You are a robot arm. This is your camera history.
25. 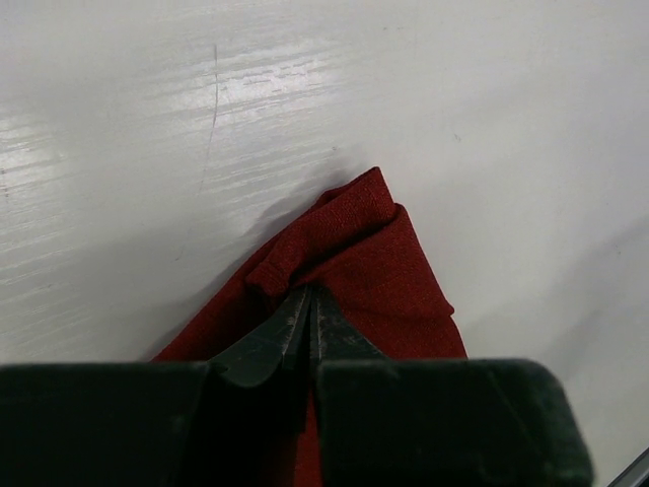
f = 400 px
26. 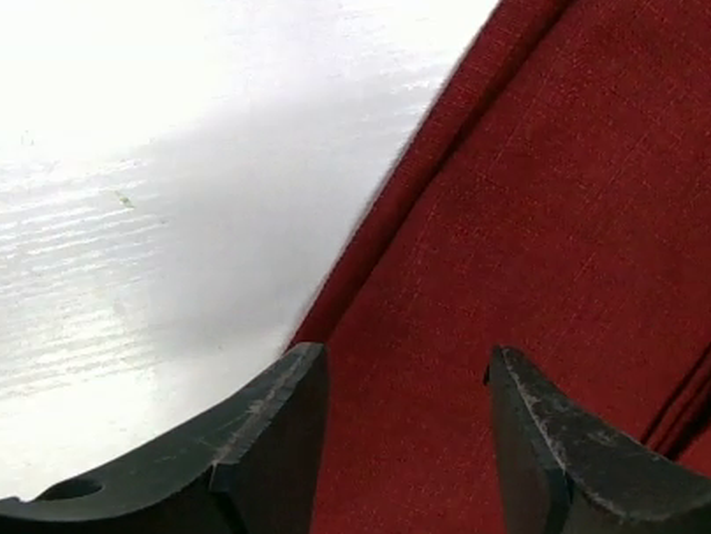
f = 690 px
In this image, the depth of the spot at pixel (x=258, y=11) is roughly 16.3 centimeters.
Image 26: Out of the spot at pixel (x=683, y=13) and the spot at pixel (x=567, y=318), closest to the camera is the spot at pixel (x=683, y=13).
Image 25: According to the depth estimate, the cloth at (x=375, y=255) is 15.6 centimeters from the camera.
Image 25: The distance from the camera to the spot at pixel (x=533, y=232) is 21.9 centimeters.
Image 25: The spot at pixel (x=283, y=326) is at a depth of 10.0 centimeters.
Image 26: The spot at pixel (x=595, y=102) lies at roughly 17.5 centimeters from the camera.
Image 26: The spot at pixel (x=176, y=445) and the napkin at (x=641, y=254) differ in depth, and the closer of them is the spot at pixel (x=176, y=445).
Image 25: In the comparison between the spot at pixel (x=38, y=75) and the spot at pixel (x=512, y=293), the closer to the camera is the spot at pixel (x=38, y=75).
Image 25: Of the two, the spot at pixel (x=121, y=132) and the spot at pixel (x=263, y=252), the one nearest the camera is the spot at pixel (x=121, y=132).
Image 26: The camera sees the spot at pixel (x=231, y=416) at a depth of 10.2 centimeters.
